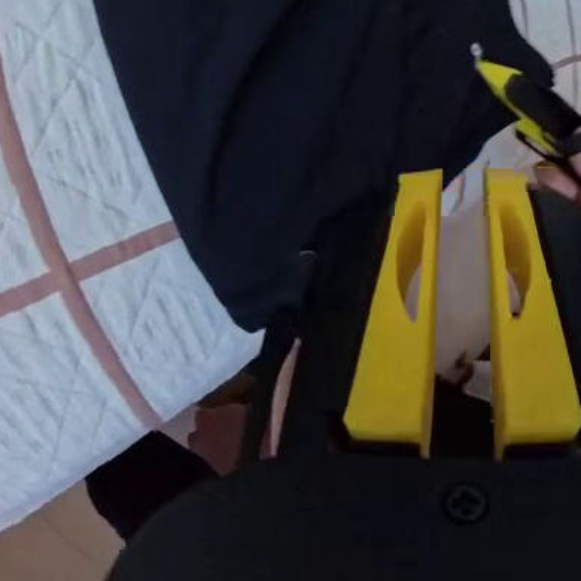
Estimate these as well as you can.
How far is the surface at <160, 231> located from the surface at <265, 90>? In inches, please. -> 4.0 inches
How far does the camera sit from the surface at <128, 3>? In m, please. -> 0.177 metres
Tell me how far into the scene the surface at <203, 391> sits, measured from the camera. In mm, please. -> 305 millimetres
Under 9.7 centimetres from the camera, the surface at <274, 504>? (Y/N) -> Y
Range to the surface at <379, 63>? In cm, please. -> 25.3 centimetres
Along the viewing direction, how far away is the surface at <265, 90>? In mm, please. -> 230 millimetres
